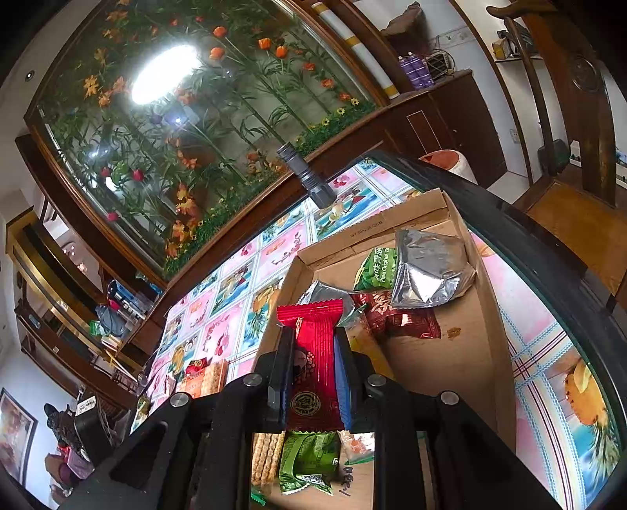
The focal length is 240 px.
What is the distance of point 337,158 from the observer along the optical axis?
3.830ft

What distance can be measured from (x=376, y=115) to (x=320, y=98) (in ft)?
1.05

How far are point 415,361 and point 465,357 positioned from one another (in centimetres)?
3.8

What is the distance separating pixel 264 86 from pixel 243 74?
14.4cm

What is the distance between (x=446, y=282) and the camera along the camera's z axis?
147 millimetres

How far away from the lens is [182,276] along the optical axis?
1.40 meters

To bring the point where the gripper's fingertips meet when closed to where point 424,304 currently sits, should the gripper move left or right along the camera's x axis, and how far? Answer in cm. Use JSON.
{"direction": "right", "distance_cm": 7.7}

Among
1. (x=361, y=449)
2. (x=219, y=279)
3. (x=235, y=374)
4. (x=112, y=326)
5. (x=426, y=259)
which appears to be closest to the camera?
(x=361, y=449)

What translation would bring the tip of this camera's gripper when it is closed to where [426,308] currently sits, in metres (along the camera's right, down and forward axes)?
(0.088, -0.008, 0.037)

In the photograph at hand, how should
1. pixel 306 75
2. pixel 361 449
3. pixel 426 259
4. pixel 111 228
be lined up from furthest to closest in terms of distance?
pixel 111 228 → pixel 306 75 → pixel 426 259 → pixel 361 449

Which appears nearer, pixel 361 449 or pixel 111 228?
pixel 361 449

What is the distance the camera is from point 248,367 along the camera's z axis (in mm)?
283

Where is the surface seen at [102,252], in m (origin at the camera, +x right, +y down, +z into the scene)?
(-1.496, -0.137, 1.261)

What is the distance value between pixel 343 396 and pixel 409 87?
59.84 inches

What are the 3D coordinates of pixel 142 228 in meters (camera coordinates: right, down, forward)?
(-1.103, -0.277, 1.296)

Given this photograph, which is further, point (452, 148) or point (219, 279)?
point (452, 148)

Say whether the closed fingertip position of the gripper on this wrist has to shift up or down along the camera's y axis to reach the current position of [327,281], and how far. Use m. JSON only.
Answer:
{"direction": "up", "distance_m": 0.023}

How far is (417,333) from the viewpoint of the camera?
0.16 meters

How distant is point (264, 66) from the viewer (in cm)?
93.0

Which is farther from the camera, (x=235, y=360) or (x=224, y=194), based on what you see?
(x=224, y=194)

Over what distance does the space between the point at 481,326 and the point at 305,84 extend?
54.54 inches

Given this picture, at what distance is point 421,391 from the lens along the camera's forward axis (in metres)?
0.14

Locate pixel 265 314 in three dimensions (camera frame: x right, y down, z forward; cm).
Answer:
(-6.4, 6.3, 34.3)

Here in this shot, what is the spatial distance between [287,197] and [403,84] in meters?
0.98

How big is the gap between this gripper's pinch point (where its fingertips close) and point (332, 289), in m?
0.11

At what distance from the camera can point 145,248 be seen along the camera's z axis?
4.495ft

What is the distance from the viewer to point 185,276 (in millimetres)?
1399
